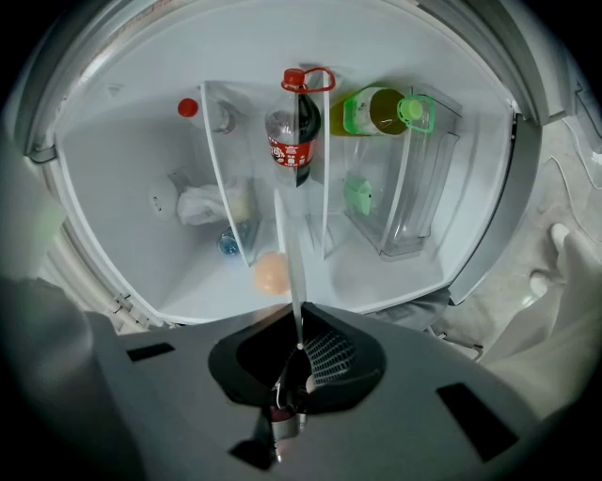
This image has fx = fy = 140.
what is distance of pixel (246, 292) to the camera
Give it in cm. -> Looks like 30.1 cm.
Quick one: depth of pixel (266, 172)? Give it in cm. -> It's roughly 49.0 cm from the lens.
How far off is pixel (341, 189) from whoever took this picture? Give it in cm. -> It's 55.1 cm away.
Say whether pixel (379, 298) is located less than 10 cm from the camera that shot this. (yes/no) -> No
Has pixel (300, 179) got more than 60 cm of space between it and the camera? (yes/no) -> No
